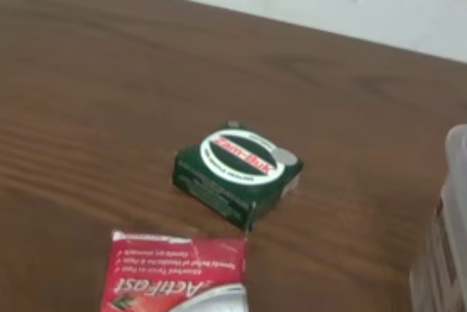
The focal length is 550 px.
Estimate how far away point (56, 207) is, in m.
0.331
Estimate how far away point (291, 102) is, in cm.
47.8
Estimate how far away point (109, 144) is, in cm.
39.0
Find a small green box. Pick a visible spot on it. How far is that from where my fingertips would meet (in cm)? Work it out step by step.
Where the fingertips would meet: at (227, 293), depth ~ 9.5 cm
Small green box: at (234, 172), depth ~ 34.3 cm
Ahead = object depth - fingertip depth = 34.3 - 9.5 = 24.8 cm
Right of the fingertips ~ 0.2 cm
Down from the fingertips ~ 1.2 cm
Distance = sqrt(ahead**2 + right**2 + down**2) = sqrt(24.8**2 + 0.2**2 + 1.2**2) = 24.8 cm
